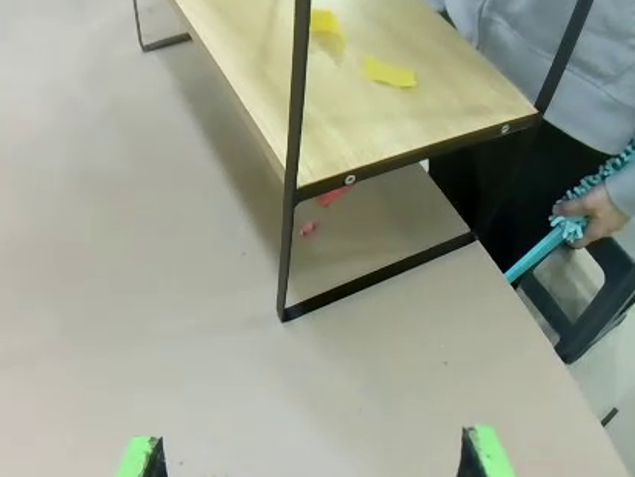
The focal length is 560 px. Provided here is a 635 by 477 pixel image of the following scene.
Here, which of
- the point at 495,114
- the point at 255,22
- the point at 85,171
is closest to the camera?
the point at 495,114

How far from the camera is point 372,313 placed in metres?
0.456

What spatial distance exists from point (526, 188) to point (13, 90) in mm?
676

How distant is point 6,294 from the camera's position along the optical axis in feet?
1.417

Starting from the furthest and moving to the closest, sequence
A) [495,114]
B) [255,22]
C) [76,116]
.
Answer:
[76,116]
[255,22]
[495,114]

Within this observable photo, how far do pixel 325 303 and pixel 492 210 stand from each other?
0.169 m

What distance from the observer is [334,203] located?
0.519 meters

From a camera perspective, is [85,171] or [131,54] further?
[131,54]

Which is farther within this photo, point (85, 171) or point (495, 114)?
point (85, 171)

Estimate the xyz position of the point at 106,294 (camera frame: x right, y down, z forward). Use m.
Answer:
(-0.177, 0.046, 0.442)

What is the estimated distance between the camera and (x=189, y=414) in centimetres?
39.2

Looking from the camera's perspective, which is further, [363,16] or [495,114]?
[363,16]

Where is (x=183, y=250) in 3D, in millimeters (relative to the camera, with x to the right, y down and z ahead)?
(-116, 9, 474)

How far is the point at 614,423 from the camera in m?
1.330

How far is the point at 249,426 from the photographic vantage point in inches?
15.44

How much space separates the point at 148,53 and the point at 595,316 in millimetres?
1123

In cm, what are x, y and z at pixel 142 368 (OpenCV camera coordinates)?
(-13.6, 10.1, 40.9)

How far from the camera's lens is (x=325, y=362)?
42.7 cm

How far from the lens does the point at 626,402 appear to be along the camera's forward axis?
53.90 inches

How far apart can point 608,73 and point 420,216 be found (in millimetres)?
280

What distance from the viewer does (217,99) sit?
1.934 feet

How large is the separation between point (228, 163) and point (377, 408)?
27.5 cm

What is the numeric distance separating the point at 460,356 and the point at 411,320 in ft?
0.167
